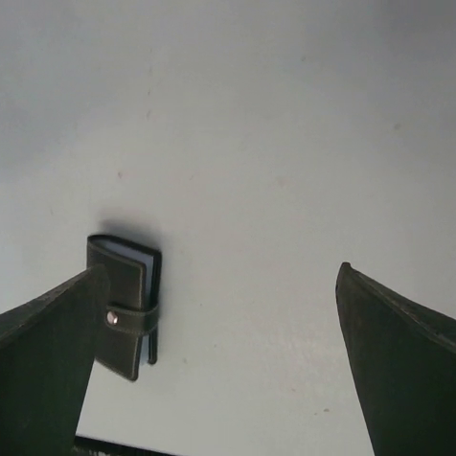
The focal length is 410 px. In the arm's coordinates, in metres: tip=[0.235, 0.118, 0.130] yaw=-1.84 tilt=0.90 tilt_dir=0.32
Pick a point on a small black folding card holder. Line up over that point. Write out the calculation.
Small black folding card holder: pixel (132, 261)
Where the gripper would land: (335, 228)
Error right in the image ≈ -0.147 m
Error up in the image ≈ -0.036 m
Image right, in the arm's axes = (cos(yaw), sin(yaw)) = (cos(-1.84), sin(-1.84)) = (-0.266, -0.964)
Image up, in the arm's axes = (-sin(yaw), cos(yaw)) = (0.964, -0.266)
Move = error right × image right + error up × image up = -0.147 × (-0.266, -0.964) + (-0.036) × (0.964, -0.266) = (0.004, 0.151) m
Target = tip + move = (0.235, 0.118) + (0.004, 0.151) = (0.239, 0.269) m
Length of the move = √(0.004² + 0.151²) = 0.151 m
Lined up already (within 0.02 m)? 0.151 ≥ 0.02, so no
